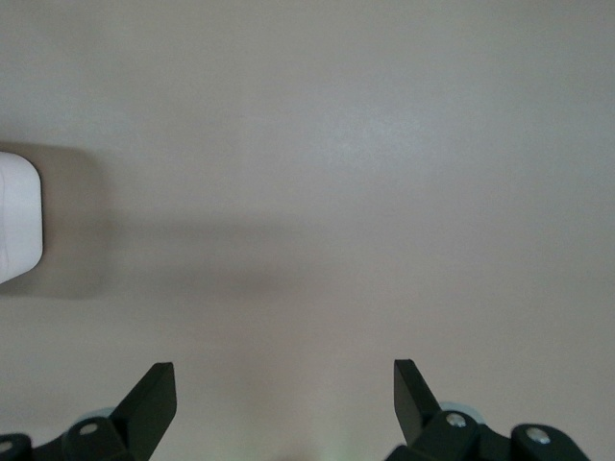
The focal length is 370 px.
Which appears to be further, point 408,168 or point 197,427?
point 197,427

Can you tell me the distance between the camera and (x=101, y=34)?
0.566m

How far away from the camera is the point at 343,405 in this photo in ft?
2.189

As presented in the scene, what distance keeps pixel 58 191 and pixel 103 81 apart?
0.195 metres

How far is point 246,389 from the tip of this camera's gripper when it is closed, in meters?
0.556

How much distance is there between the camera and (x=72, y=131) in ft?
1.935

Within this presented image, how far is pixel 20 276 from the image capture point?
0.630 meters

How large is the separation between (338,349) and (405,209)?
26.6cm

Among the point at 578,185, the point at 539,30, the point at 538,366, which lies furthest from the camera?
the point at 538,366

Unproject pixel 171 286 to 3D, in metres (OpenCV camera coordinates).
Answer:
(-0.236, 0.093, 0.632)

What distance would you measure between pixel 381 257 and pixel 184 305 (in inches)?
13.54

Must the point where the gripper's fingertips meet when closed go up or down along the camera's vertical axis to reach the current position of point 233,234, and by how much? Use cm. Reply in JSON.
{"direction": "up", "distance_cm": 5.5}

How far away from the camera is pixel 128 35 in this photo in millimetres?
566

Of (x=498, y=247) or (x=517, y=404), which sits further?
(x=517, y=404)

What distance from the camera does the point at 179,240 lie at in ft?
2.029

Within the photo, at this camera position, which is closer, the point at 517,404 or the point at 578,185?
the point at 578,185

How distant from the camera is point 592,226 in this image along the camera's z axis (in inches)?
24.00

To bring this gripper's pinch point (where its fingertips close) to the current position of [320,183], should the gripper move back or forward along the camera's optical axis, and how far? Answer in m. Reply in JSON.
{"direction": "forward", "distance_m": 0.438}

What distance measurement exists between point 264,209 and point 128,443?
52.8 centimetres

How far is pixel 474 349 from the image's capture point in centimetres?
64.7

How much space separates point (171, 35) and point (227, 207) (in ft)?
0.910

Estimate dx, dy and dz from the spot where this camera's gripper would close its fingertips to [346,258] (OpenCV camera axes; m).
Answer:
(0.072, -0.015, 0.458)

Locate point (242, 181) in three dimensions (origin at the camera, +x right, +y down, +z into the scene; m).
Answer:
(-0.109, -0.082, 0.602)

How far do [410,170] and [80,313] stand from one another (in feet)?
2.009

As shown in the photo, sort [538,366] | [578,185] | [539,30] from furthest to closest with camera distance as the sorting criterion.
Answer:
[538,366], [578,185], [539,30]

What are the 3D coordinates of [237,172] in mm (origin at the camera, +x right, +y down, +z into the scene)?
(-116, -96, 599)

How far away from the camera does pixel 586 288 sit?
62.8cm
